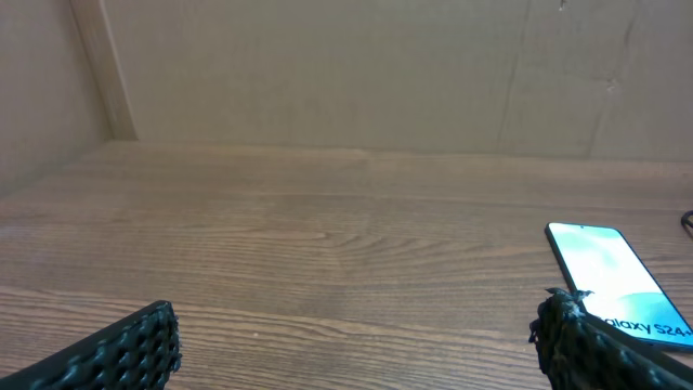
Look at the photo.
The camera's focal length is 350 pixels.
The off-center distance of the phone at x=602, y=267 from the gripper centerline is 24 centimetres right.
Measured along the approach axis, the fingertips are short of the phone at x=602, y=267 by 20 centimetres.
